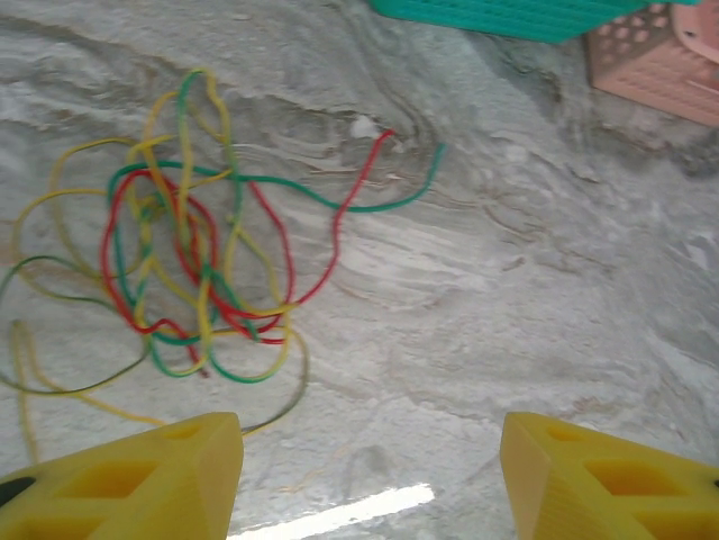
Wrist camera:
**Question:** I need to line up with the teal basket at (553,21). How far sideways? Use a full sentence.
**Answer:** The lateral offset of the teal basket at (553,21) from the gripper fingertips is 14.4 cm to the right.

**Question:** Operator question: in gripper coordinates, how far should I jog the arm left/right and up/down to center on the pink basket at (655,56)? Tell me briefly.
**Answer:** Move 23.0 cm to the right and 7.6 cm up.

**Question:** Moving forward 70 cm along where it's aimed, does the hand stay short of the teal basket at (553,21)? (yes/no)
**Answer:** No.

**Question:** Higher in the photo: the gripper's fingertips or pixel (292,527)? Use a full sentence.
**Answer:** The gripper's fingertips are higher in the photo.

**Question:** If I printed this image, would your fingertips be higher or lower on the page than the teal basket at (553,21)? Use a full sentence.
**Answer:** In the image, the fingertips appear lower than the teal basket at (553,21).

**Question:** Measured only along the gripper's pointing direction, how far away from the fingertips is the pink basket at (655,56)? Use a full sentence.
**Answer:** The approach-axis offset between the TCP and the pink basket at (655,56) is 32.7 cm.

